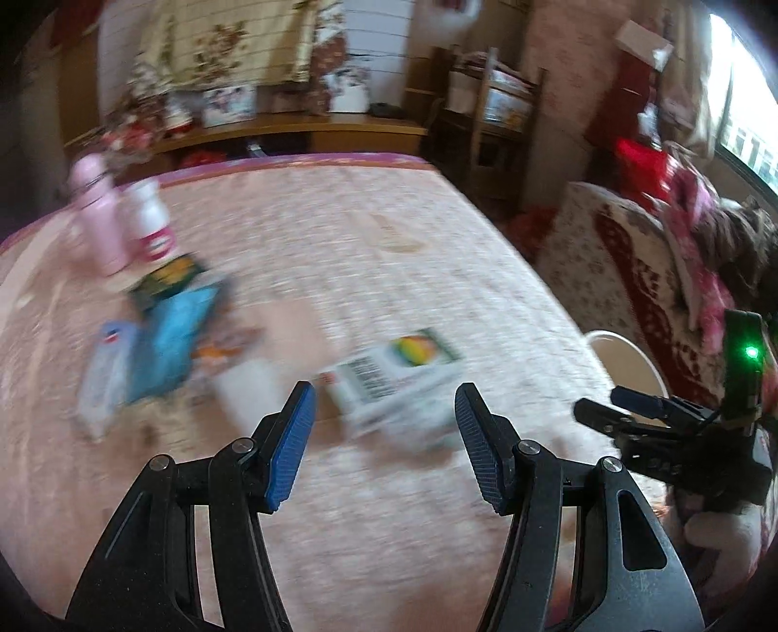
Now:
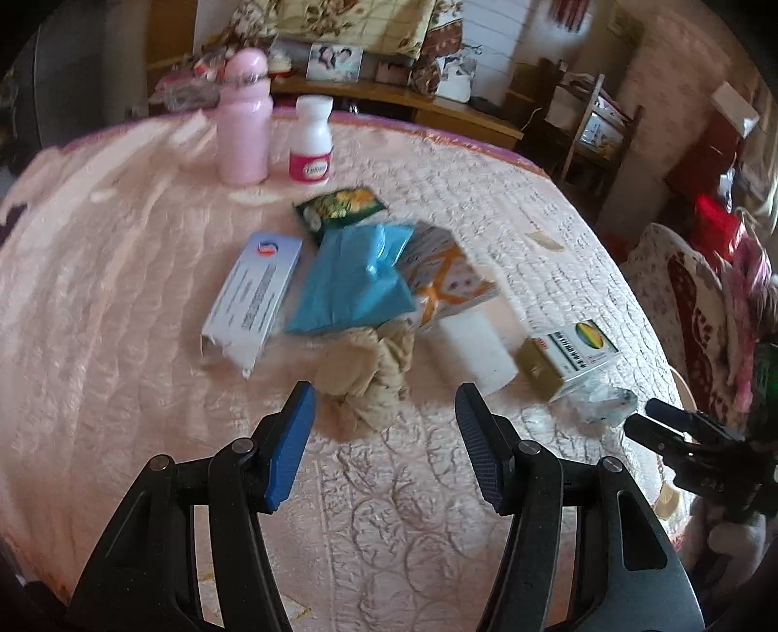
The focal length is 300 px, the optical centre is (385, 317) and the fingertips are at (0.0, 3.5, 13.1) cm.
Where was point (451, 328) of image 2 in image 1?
[225, 382]
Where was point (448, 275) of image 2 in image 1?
[220, 331]
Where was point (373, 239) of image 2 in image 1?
[169, 311]
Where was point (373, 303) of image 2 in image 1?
[161, 373]
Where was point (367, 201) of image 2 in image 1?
[185, 269]
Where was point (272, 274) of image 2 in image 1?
[115, 358]
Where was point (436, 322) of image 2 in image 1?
[215, 377]
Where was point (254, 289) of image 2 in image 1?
[102, 373]
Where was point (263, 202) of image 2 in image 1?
[123, 287]
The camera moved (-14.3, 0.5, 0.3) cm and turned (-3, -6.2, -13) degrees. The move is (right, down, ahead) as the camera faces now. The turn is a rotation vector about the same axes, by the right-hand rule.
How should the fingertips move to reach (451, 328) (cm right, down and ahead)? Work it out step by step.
In image 1: (225, 382)
Lens distortion: too large to triangulate
Depth by eye: about 19.7 cm
Right of the camera: about 4.5 cm
Down from the camera: about 0.7 cm
From the fingertips = (right, down, depth) - fingertips = (4.5, 0.7, 19.7) - (0.0, 3.5, 13.1) = (4.5, -2.8, 6.6) cm
Between the fingers? no
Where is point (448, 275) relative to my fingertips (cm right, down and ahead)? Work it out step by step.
In image 1: (220, 331)
Lens distortion: too large to triangulate
Depth by eye: about 20.5 cm
Right of the camera: about 4.4 cm
Down from the camera: about -3.0 cm
From the fingertips = (right, down, depth) - fingertips = (4.4, -3.0, 20.5) - (0.0, 3.5, 13.1) = (4.4, -6.5, 7.4) cm
Between the fingers? no
